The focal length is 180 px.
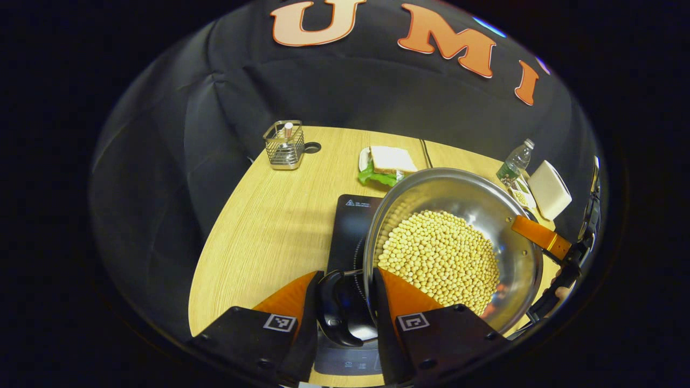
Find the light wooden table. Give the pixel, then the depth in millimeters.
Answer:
(259, 226), 284 millimeters

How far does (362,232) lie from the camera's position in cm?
23.1

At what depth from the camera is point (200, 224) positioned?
499mm

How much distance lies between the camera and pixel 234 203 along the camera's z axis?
31.1cm

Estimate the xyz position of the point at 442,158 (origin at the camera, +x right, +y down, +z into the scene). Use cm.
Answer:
(30.9, -13.2, 47.3)

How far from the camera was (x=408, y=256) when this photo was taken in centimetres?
18.3

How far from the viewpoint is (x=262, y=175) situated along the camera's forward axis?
0.374 meters

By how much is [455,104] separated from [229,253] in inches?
29.21

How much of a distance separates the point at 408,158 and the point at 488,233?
0.263 m

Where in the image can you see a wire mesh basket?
(283,144)

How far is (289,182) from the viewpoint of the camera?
365 mm

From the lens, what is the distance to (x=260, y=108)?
531 millimetres

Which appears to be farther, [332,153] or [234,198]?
[332,153]

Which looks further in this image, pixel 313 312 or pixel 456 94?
pixel 456 94

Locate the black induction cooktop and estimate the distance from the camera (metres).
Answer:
[350,231], 0.231 metres

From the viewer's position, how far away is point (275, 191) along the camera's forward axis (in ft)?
1.132

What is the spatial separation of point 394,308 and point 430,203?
19.0cm

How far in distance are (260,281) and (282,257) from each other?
6.1 centimetres

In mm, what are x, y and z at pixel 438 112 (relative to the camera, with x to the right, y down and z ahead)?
(309, -310, 446)

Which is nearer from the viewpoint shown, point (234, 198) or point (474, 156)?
point (234, 198)
